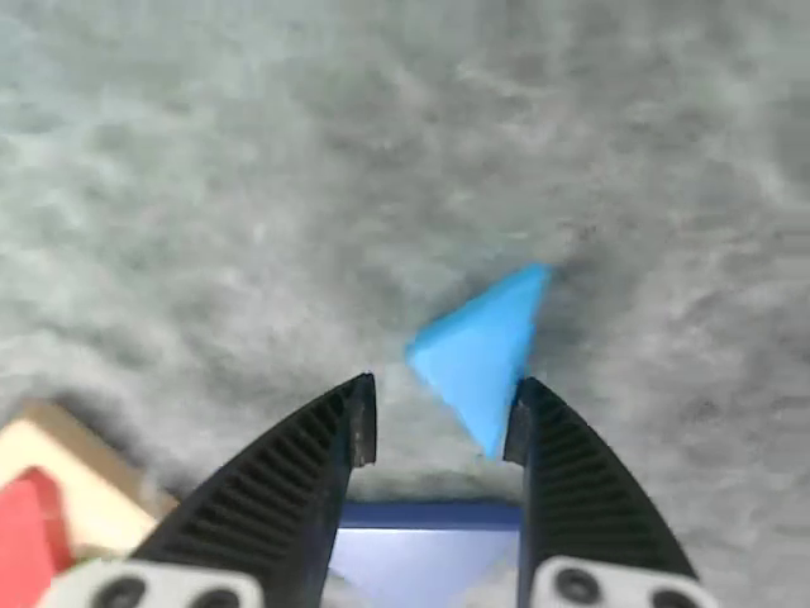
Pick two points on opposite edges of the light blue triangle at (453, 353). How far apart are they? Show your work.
Real size ≈ 2.5 cm
Edges: (406, 347), (526, 363)
Size in the image = √((526 − 406)² + (363 − 347)²) = 121 px
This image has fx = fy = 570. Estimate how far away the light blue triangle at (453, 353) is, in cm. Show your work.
Depth = focal length × real size ÷ size in the image = 570 × 2.5 ÷ 121 = 11.8 cm
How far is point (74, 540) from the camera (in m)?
0.157
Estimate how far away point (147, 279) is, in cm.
12.5
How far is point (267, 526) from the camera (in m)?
0.084
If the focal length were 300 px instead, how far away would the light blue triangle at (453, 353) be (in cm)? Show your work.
Depth = focal length × real size ÷ size in the image = 300 × 2.5 ÷ 121 = 6.2 cm
